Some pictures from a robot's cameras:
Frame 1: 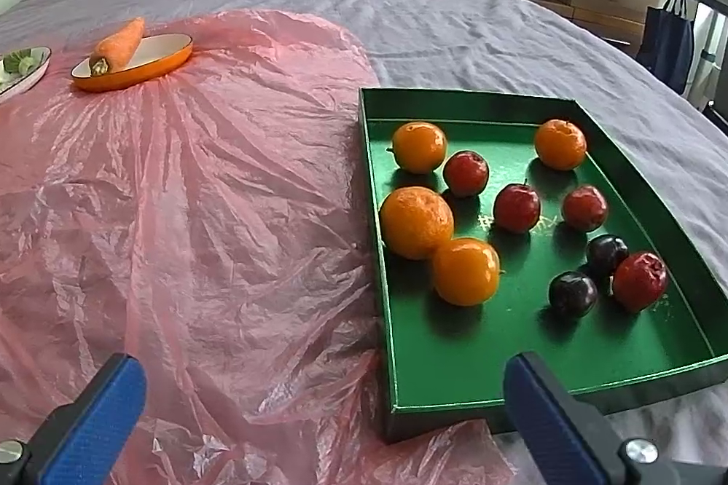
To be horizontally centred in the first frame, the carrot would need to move right.
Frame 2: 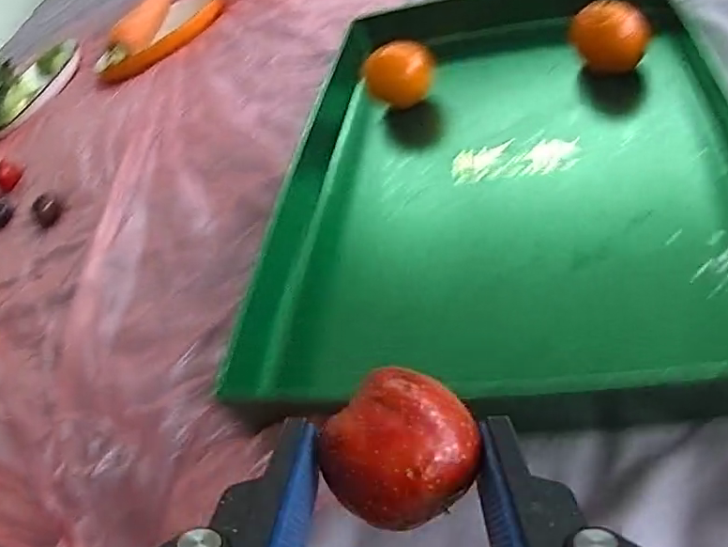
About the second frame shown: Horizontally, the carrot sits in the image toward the left.
